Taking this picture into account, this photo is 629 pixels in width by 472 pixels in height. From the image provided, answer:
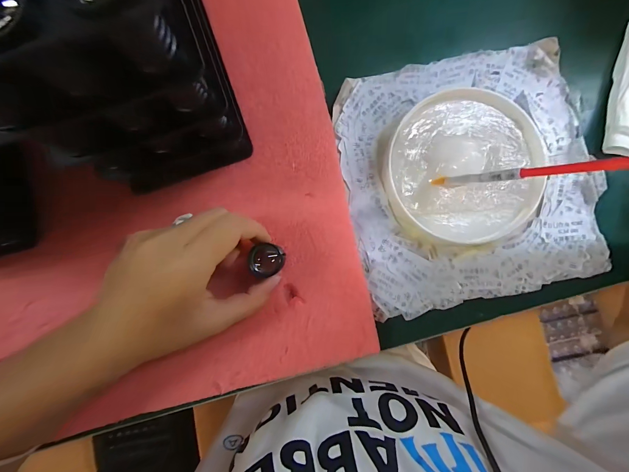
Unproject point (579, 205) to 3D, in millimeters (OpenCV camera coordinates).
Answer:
(215, -25, 229)

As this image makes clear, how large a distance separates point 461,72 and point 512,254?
0.515 feet

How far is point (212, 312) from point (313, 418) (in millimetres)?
181

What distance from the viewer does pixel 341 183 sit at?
0.737 feet

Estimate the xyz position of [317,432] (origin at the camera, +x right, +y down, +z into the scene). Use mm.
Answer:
(2, 186, 267)

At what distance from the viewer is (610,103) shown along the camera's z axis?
232 millimetres

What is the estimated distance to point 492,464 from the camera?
0.753 feet

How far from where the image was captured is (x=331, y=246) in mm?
220

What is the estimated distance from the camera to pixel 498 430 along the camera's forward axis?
25.9 cm

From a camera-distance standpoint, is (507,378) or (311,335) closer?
(311,335)

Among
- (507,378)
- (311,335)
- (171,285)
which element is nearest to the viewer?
(171,285)

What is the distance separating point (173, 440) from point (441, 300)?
1.01m

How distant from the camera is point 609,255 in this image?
22.6 centimetres

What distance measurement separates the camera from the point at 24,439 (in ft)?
0.55

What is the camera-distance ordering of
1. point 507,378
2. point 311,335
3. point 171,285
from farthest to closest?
point 507,378 > point 311,335 > point 171,285

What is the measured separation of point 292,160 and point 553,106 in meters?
0.22

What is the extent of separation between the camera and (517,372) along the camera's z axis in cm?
60.7

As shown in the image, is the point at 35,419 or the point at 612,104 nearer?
the point at 35,419

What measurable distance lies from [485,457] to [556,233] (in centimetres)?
19.6

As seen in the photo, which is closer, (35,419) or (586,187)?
(35,419)

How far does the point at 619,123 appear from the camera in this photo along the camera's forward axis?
0.723 feet

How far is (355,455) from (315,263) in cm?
16.6

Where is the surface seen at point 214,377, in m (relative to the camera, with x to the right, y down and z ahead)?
(-0.077, 0.108, 0.214)
